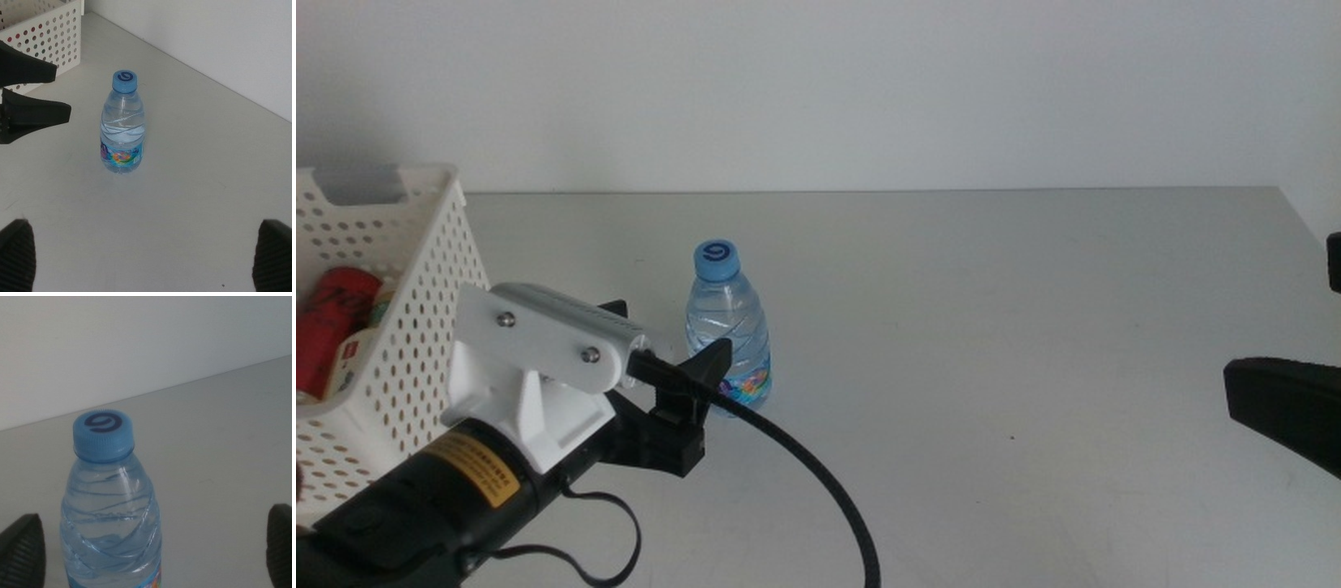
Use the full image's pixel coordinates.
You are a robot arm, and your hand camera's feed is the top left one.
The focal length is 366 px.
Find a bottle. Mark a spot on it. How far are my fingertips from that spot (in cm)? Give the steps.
Where the fingertips would meet: at (144, 246), depth ≈ 11.9 cm
Bottle: at (123, 122), depth ≈ 47.0 cm
Forward = object depth - fingertip depth = 47.0 - 11.9 = 35.1 cm
Right of the fingertips ≈ -0.5 cm
Down from the fingertips ≈ -6.4 cm
Straight-line distance = √(forward² + right² + down²) = √(35.1² + (-0.5)² + (-6.4)²) = 35.7 cm
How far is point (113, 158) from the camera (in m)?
0.520
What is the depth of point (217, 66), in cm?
70.9
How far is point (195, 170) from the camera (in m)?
0.573
